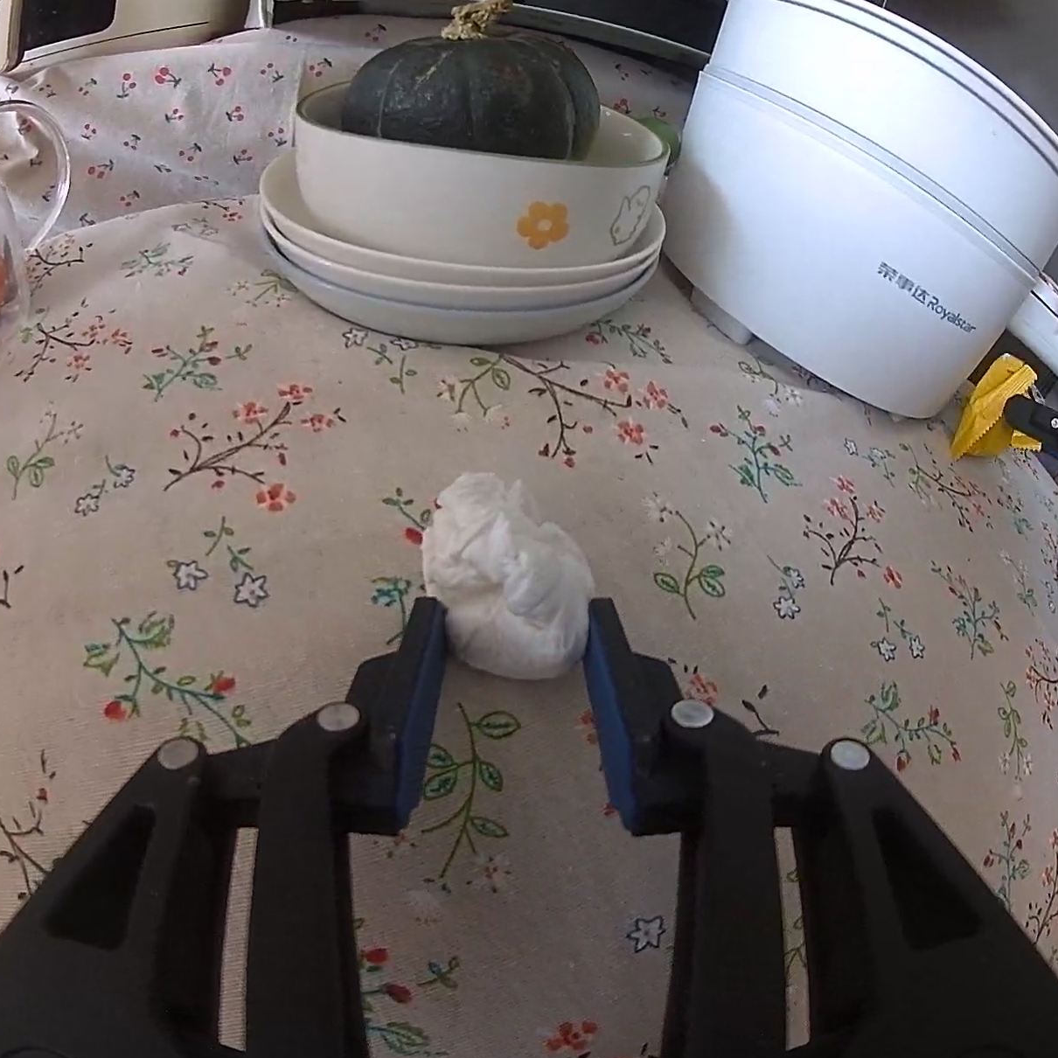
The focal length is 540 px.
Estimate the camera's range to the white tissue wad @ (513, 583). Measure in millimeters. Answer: About 108 mm
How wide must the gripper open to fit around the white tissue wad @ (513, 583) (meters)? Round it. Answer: About 0.04 m
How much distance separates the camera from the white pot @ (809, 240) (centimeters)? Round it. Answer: About 18 cm
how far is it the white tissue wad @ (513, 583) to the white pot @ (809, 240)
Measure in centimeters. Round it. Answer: About 19 cm
